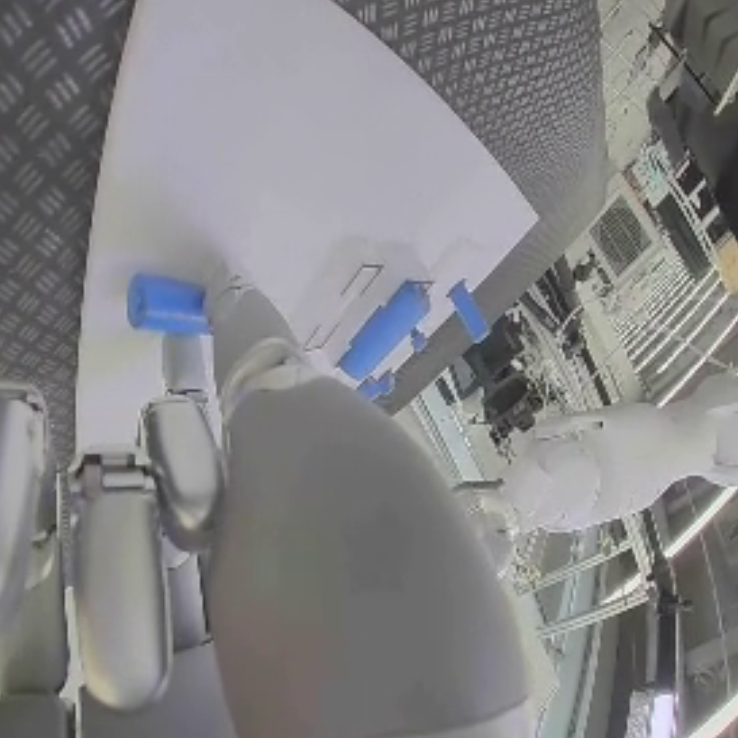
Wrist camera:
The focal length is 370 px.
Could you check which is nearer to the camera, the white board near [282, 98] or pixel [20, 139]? pixel [20, 139]
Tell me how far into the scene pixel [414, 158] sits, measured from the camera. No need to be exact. around 15 centimetres
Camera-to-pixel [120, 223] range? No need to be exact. around 8 centimetres
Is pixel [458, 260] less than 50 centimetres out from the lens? yes
